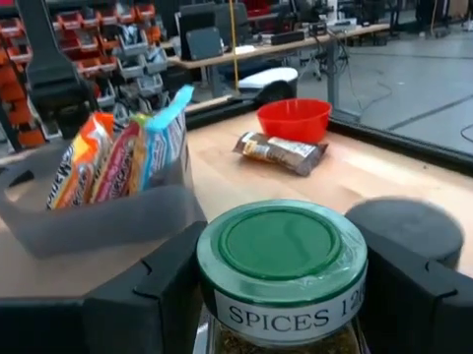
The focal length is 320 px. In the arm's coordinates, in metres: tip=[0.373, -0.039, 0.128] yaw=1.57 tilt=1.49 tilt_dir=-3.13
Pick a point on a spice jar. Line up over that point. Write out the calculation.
Spice jar: at (282, 249)
Where the gripper would land: below the picture
Gap right in the picture ≈ 0.002 m
Gap up in the picture ≈ -0.026 m, ignoring height (the point only appears above the landing spot because of the viewpoint)
Picture right, in the arm's axes = (cos(yaw), sin(yaw)) = (cos(1.57), sin(1.57)) = (0.001, 1.000)
Picture up, in the arm's axes = (-sin(yaw), cos(yaw)) = (-1.000, 0.001)
Move = gap right × picture right + gap up × picture up = 0.002 × (0.001, 1.000) + (-0.026) × (-1.000, 0.001) = (0.026, 0.002) m
New position = tip + move = (0.373, -0.039) + (0.026, 0.002) = (0.399, -0.037) m
Length of the move = √(0.026² + 0.002²) = 0.026 m
Already lined up (within 0.02 m)? 0.026 ≥ 0.02, so no
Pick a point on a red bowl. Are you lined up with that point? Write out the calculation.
Red bowl: at (282, 123)
Where the gripper would land: below the picture
Gap right in the picture ≈ 0.037 m
Gap up in the picture ≈ 0.365 m
Picture right, in the arm's axes = (cos(yaw), sin(yaw)) = (cos(1.57), sin(1.57)) = (0.001, 1.000)
Picture up, in the arm's axes = (-sin(yaw), cos(yaw)) = (-1.000, 0.001)
Move = gap right × picture right + gap up × picture up = 0.037 × (0.001, 1.000) + 0.365 × (-1.000, 0.001) = (-0.365, 0.037) m
New position = tip + move = (0.373, -0.039) + (-0.365, 0.037) = (0.008, -0.002) m
Length of the move = √((-0.365)² + 0.037²) = 0.367 m
Lined up (within 0.02 m)? 0.367 ≥ 0.02, so no
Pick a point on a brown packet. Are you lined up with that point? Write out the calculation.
Brown packet: at (297, 155)
Where the gripper would land: below the picture
Gap right in the picture ≈ 0.046 m
Gap up in the picture ≈ 0.311 m
Picture right, in the arm's axes = (cos(yaw), sin(yaw)) = (cos(1.57), sin(1.57)) = (0.001, 1.000)
Picture up, in the arm's axes = (-sin(yaw), cos(yaw)) = (-1.000, 0.001)
Move = gap right × picture right + gap up × picture up = 0.046 × (0.001, 1.000) + 0.311 × (-1.000, 0.001) = (-0.311, 0.046) m
New position = tip + move = (0.373, -0.039) + (-0.311, 0.046) = (0.062, 0.007) m
Length of the move = √((-0.311)² + 0.046²) = 0.314 m
Lined up (within 0.02 m)? 0.314 ≥ 0.02, so no
